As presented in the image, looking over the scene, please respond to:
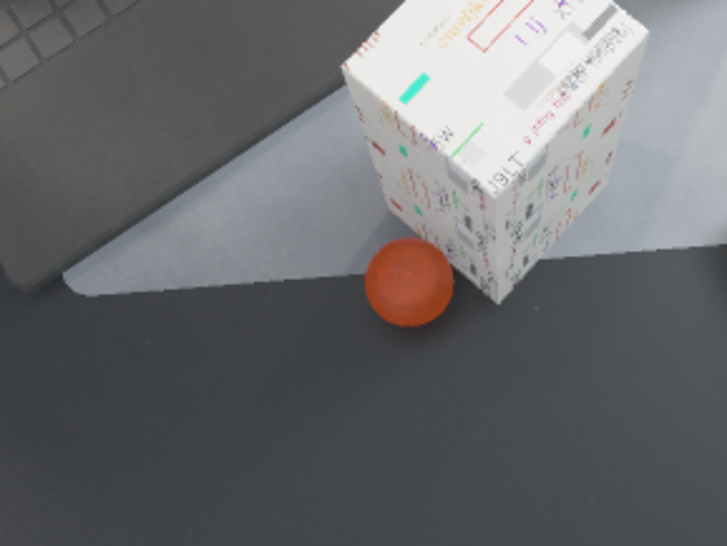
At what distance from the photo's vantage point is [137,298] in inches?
24.80

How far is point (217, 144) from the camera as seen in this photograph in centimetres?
62.8

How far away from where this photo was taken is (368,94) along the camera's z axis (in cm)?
44.2

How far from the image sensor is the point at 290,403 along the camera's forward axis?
2.009 ft

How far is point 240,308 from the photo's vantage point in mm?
624

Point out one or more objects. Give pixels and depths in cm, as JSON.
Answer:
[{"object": "box", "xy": [496, 101], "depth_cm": 43.1}]
